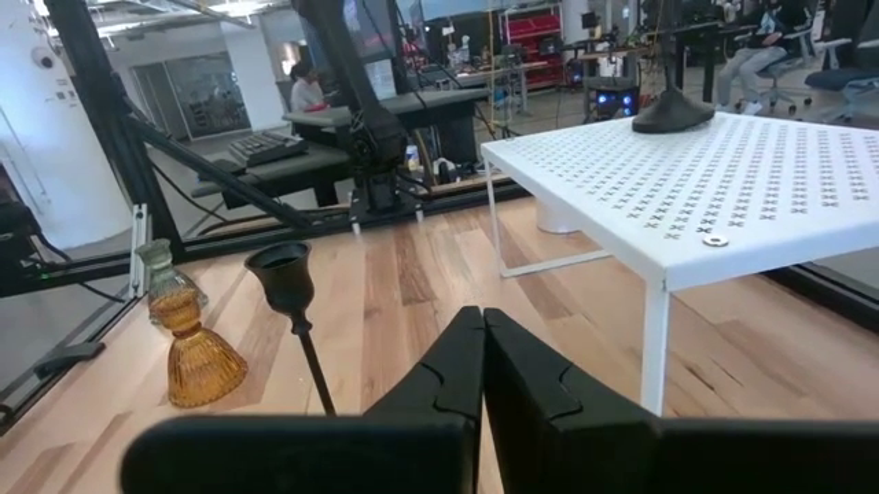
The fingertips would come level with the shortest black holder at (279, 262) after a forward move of 0.098 m.
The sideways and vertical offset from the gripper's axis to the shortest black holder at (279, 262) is 0.087 m left and 0.023 m down.
